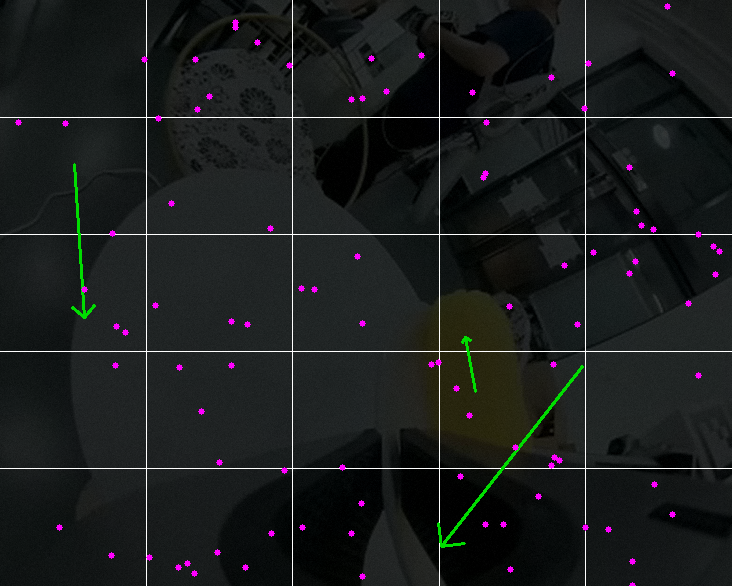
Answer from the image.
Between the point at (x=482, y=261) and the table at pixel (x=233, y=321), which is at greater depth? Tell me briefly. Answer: The more distant is the point at (x=482, y=261).
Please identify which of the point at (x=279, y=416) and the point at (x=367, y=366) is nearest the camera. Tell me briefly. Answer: The point at (x=279, y=416) is closer.
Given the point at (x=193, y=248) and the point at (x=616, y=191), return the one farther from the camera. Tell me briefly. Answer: Looks like the point at (x=616, y=191).
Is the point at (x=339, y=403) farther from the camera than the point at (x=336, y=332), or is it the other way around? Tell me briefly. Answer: The point at (x=336, y=332) is further away.
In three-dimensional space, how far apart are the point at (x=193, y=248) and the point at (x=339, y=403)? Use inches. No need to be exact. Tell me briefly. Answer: 8 in
